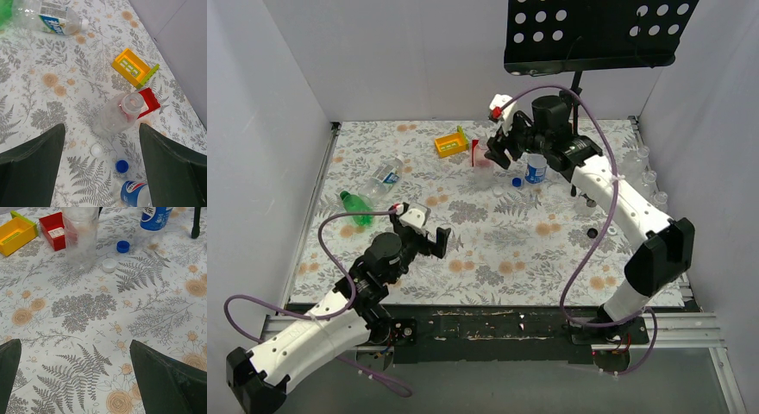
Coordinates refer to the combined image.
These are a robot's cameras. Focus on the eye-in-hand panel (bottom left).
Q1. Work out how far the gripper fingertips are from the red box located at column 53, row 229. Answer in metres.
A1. ~0.444 m.

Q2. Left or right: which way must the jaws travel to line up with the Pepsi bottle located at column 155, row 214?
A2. Right.

